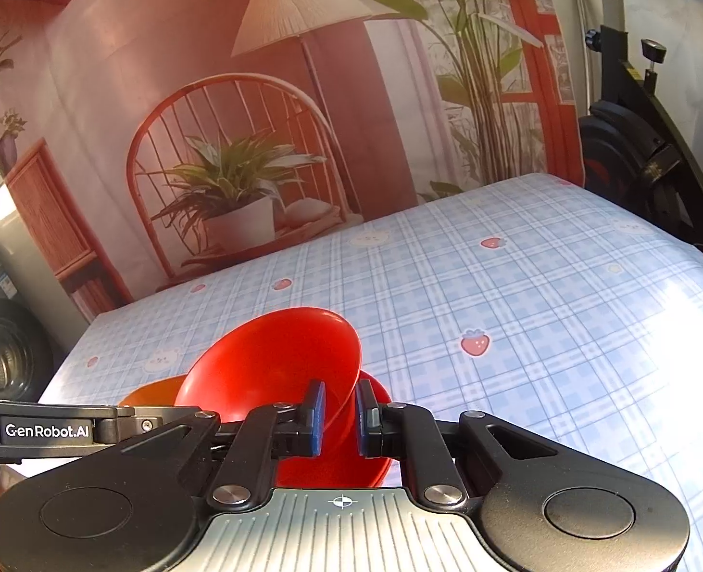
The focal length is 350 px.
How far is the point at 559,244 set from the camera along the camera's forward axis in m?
0.35

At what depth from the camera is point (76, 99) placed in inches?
18.76

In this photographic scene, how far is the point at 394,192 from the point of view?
66.4 cm

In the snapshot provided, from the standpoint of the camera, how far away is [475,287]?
1.127 ft

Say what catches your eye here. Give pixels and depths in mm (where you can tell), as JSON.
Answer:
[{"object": "orange plate", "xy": [153, 392], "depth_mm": 292}, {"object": "red dish", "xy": [381, 395]}, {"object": "dark round machine", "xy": [4, 354]}]

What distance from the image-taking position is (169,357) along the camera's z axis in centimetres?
41.2

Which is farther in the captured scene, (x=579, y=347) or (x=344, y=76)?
(x=344, y=76)

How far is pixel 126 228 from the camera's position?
0.64 m

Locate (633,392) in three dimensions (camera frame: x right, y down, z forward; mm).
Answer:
(201, 72, 191)

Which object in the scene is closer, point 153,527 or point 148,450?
point 153,527

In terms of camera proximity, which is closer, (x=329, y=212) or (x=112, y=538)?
(x=112, y=538)

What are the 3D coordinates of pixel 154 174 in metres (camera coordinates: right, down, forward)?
(-0.367, -0.215, 0.586)

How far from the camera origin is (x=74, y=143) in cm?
52.1

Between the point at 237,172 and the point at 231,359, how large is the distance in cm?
49.4

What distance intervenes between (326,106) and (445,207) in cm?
26.5

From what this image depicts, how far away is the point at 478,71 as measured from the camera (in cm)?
53.6

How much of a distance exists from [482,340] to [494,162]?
18.75 inches

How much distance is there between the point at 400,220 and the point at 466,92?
0.28m
